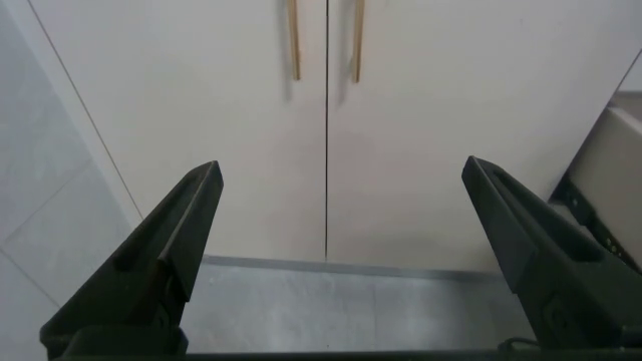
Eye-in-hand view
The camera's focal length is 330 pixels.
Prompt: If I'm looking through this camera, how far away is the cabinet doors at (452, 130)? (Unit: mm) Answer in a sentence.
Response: From the lens, the cabinet doors at (452, 130) are about 528 millimeters away.

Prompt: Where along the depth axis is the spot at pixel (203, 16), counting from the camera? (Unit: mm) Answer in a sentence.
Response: The estimated depth of the spot at pixel (203, 16) from the camera is 434 millimeters.

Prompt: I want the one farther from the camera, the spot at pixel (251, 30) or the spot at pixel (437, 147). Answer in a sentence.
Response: Of the spot at pixel (251, 30) and the spot at pixel (437, 147), the one sitting further away is the spot at pixel (437, 147).

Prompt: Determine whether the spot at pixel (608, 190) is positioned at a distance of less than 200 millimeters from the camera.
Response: no

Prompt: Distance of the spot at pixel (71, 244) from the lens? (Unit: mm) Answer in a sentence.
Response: The camera depth at the spot at pixel (71, 244) is 585 millimeters.

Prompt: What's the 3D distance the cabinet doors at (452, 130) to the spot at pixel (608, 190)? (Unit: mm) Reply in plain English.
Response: Straight-line distance, the cabinet doors at (452, 130) to the spot at pixel (608, 190): 248 millimeters.

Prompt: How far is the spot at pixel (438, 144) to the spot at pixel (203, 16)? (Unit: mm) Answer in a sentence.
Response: The segment joining the spot at pixel (438, 144) and the spot at pixel (203, 16) has a length of 407 millimeters.

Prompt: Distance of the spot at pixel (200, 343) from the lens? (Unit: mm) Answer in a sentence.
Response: The spot at pixel (200, 343) lies at roughly 779 millimeters from the camera.

